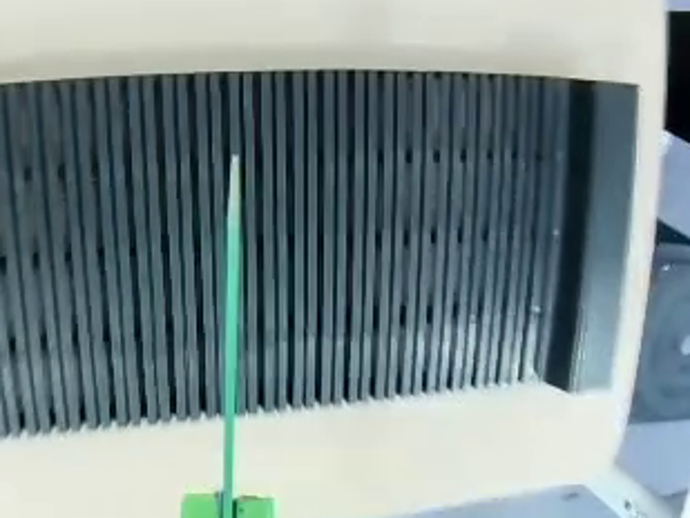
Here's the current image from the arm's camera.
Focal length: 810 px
the long black ribbed rack near column 168, row 262 vs the point at column 487, row 315 nearer: The long black ribbed rack near column 168, row 262.
the point at column 545, row 387 vs the point at column 369, row 331 nearer: The point at column 369, row 331.
the point at column 275, row 74 vs the point at column 445, row 429 nearer: The point at column 275, row 74.
line length the long black ribbed rack near column 168, row 262 to the point at column 487, row 315: 18.2 cm.
